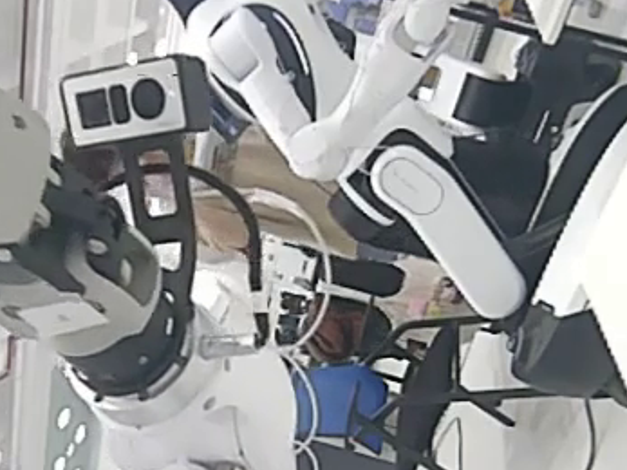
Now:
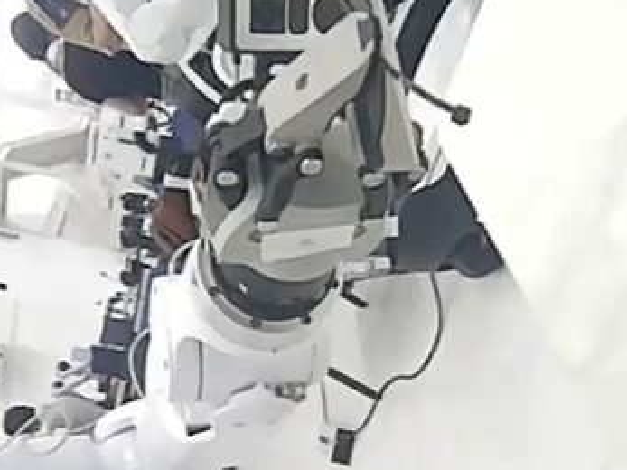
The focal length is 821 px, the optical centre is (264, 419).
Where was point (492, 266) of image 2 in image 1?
out of view
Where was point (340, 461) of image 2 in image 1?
out of view
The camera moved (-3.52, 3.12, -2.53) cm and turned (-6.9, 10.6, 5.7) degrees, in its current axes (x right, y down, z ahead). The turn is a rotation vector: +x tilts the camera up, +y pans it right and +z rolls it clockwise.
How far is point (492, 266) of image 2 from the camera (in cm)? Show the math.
Same point in image 1: out of view, so can't triangulate
Depth by eye ≈ 212.1 cm
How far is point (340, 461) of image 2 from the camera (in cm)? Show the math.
Same point in image 1: out of view, so can't triangulate
Depth by eye ≈ 326.0 cm
